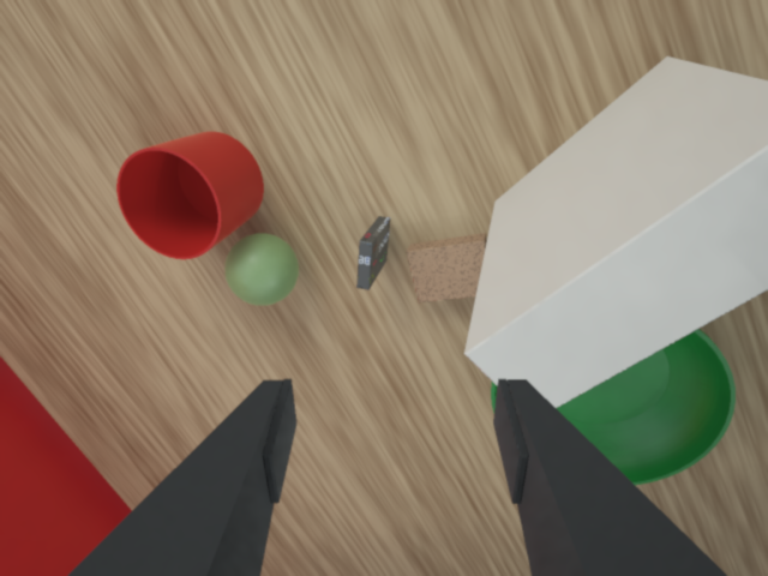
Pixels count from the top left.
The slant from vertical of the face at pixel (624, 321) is 90 deg.
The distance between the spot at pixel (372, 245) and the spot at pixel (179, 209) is 17.3 centimeters.
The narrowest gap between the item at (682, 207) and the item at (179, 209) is 17.7 centimeters.
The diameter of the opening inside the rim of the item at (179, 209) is 7.5 centimeters.
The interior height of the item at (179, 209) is 6.7 centimeters.
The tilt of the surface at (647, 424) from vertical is 61 deg.
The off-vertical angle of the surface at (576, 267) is 0 deg.
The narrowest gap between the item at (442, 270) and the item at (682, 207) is 2.1 centimeters.
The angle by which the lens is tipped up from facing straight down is 30 deg.
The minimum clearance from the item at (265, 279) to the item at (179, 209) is 0.8 centimeters.
